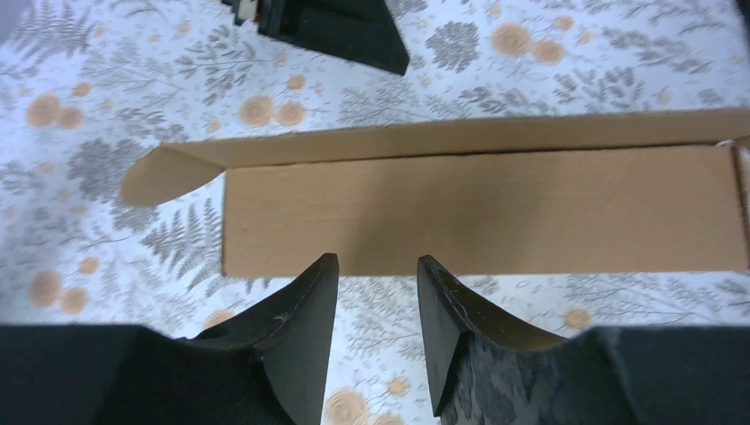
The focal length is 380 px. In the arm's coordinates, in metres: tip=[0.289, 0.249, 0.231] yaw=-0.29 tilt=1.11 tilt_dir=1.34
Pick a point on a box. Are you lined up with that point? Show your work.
Box: at (586, 194)
Going straight down, the gripper lands at: (388, 273)
Gap right in the picture ≈ 0.096 m
Gap up in the picture ≈ 0.036 m
Picture right, in the arm's axes = (cos(yaw), sin(yaw)) = (cos(-0.29), sin(-0.29)) = (0.958, -0.286)
Picture up, in the arm's axes = (-sin(yaw), cos(yaw)) = (0.286, 0.958)
Move = gap right * picture right + gap up * picture up = 0.096 * (0.958, -0.286) + 0.036 * (0.286, 0.958) = (0.102, 0.007) m
Goal = tip + move = (0.289, 0.249) + (0.102, 0.007) = (0.391, 0.256) m
Length of the move = sqrt(0.102^2 + 0.007^2) = 0.102 m
Lined up (within 0.02 m)? 0.102 >= 0.02, so no
